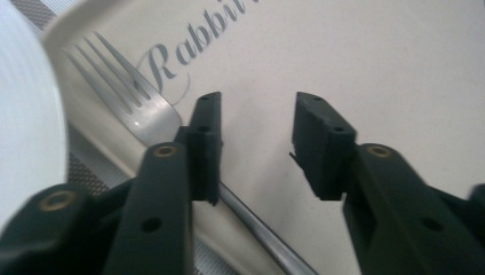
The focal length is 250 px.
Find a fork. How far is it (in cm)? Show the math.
Pixel: (146, 115)
Edge pixels: (109, 106), (140, 74)
Size in pixels = sqrt((140 - 109)**2 + (106 - 74)**2) = 45 px
Physical size ~ 2.3 cm
Distance from the camera = focal length * physical size / size in pixels = 250 * 2.3 / 45 = 12.8 cm
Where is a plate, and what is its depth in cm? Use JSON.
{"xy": [32, 133], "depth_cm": 9.1}
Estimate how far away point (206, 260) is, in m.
0.121
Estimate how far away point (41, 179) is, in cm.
8.8
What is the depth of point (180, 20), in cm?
14.3
